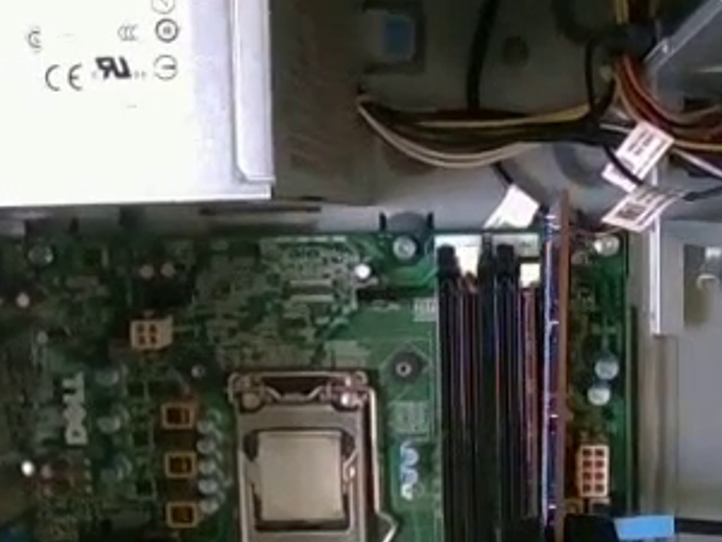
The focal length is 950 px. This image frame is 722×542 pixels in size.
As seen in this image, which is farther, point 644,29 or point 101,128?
point 644,29

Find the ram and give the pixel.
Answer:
[560, 380]

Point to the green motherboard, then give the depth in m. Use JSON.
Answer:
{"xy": [145, 332], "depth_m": 0.354}

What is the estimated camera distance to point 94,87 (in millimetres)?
206

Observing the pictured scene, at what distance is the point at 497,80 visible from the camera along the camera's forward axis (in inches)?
13.51

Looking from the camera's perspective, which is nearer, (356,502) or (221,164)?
(221,164)

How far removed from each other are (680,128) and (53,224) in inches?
9.01

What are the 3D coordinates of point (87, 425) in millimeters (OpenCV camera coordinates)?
(-100, 57, 364)

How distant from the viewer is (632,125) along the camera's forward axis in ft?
1.08

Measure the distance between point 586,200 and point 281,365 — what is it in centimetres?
12.7

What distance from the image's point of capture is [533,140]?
335 mm

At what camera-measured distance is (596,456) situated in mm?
326

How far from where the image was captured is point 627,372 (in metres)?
0.34

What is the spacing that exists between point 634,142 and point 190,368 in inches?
6.99

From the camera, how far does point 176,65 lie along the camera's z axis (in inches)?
7.99

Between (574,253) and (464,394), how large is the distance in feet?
0.21

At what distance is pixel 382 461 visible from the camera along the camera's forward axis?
0.35 meters

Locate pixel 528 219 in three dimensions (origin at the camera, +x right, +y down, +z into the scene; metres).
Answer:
(0.061, -0.018, 0.337)

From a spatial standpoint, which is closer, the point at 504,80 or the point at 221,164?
the point at 221,164
